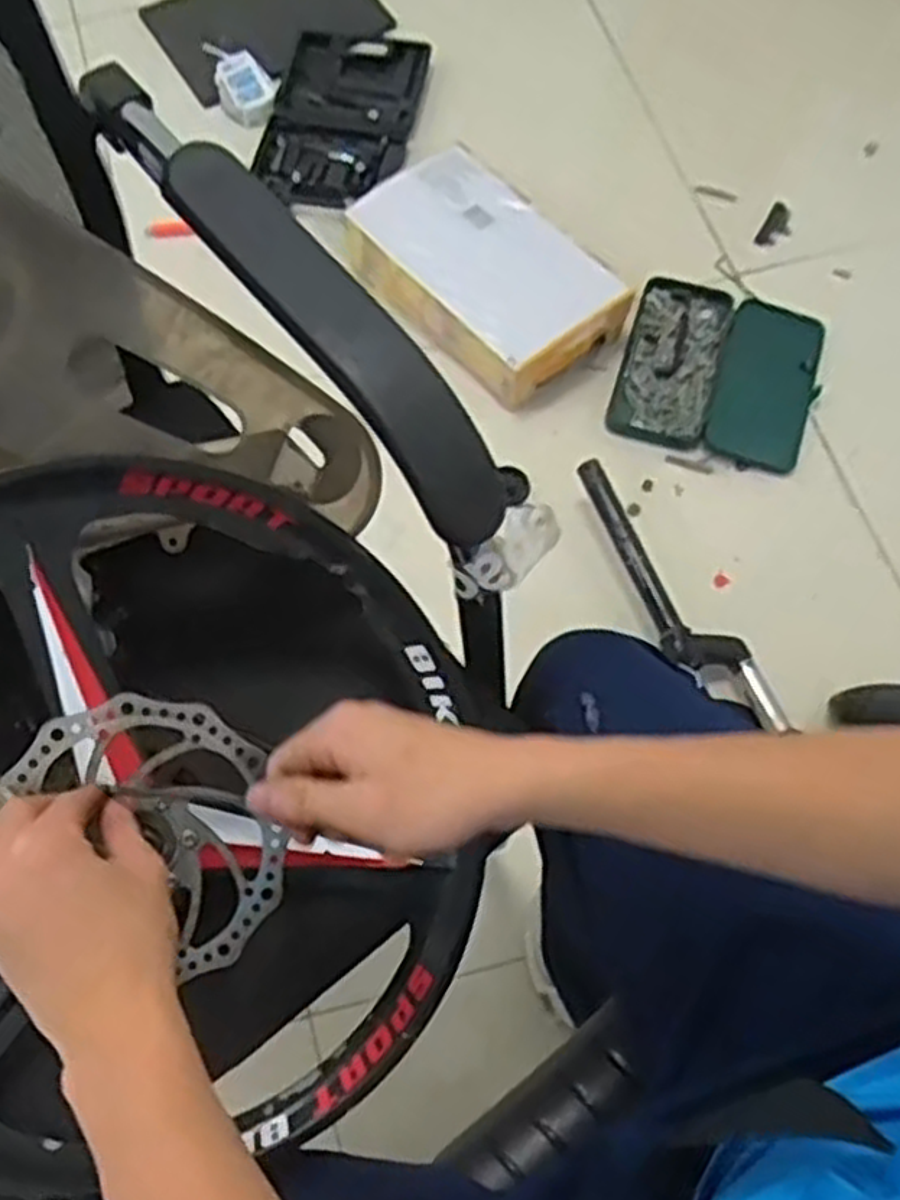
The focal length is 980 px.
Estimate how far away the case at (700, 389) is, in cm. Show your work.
Edges: (623, 350), (814, 401)
Real size ≈ 25.6 cm
Size in pixels = √((814 − 623)² + (401 − 350)²) = 198 px
Distance from the camera = focal length × real size ÷ size in pixels = 980 × 25.6 ÷ 198 = 126.7 cm
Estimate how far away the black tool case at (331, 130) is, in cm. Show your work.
Edges: (367, 40), (318, 207)
Real size ≈ 25.1 cm
Size in pixels = √((367 − 318)² + (207 − 40)²) = 174 px
Distance from the camera = focal length × real size ÷ size in pixels = 980 × 25.1 ÷ 174 = 141.4 cm
